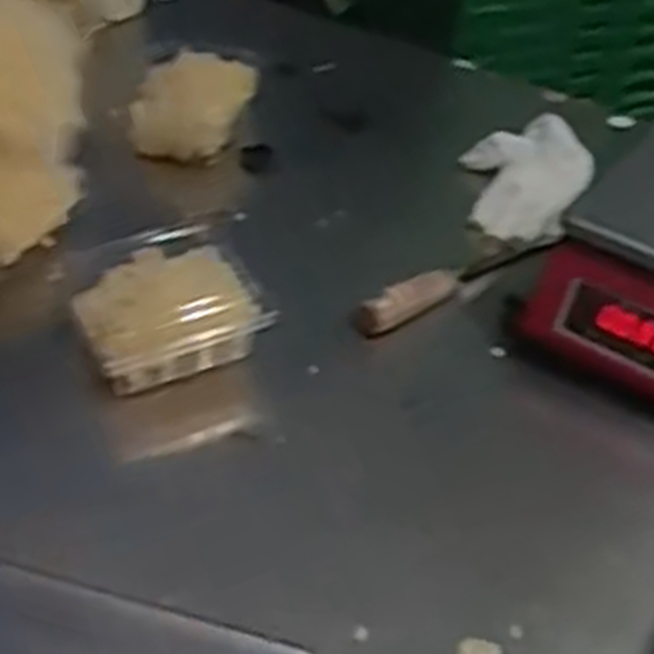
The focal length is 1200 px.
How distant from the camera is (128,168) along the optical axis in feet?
3.28

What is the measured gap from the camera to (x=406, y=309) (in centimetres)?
87.9

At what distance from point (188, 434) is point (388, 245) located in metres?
0.24

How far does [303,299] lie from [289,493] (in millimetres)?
198

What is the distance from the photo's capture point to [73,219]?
0.93 m

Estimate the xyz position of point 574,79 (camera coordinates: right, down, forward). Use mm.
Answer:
(262, -263, 1280)

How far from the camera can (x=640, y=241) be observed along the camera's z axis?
0.80 meters

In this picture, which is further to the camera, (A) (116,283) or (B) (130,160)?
(B) (130,160)

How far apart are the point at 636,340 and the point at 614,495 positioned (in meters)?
0.11

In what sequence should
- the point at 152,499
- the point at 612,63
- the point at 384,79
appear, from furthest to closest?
the point at 612,63
the point at 384,79
the point at 152,499

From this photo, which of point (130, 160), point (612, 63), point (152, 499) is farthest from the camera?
point (612, 63)

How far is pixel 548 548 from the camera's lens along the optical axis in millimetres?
728

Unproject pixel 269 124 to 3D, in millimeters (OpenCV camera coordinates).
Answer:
(-50, -175, 1026)

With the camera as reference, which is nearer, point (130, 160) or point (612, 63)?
point (130, 160)

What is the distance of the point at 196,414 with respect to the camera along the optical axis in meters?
0.82

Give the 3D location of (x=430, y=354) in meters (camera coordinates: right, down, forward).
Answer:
(0.074, 0.019, 0.866)

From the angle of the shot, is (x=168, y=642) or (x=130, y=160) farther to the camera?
(x=130, y=160)

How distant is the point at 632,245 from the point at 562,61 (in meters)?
0.51

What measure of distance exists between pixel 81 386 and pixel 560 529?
33.0 cm

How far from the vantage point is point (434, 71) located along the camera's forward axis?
1132mm

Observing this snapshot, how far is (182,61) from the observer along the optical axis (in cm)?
104.6

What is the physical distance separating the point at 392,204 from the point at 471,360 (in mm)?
181

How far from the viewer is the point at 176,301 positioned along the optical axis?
0.80 m
